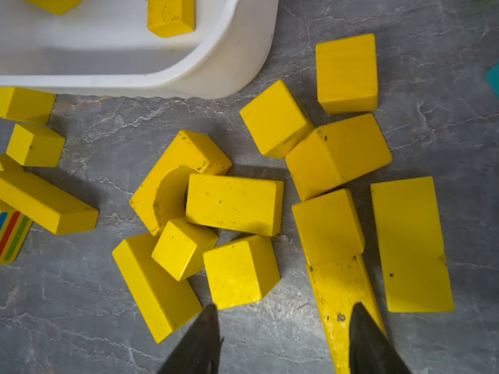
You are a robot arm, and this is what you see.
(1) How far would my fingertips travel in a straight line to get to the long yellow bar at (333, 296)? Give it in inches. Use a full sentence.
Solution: The distance separating the long yellow bar at (333, 296) from the fingertips is 2.5 inches.
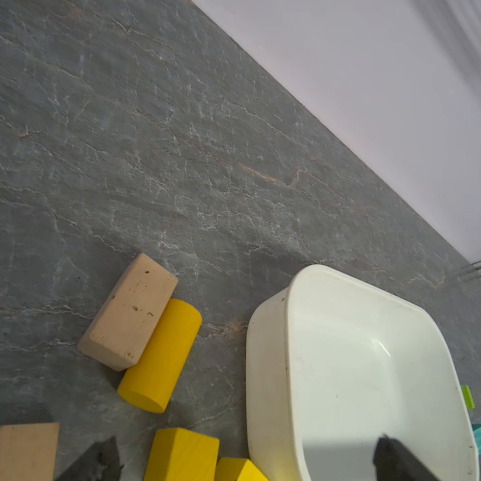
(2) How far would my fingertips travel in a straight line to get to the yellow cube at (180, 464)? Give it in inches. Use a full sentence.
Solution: The distance separating the yellow cube at (180, 464) from the fingertips is 3.7 inches.
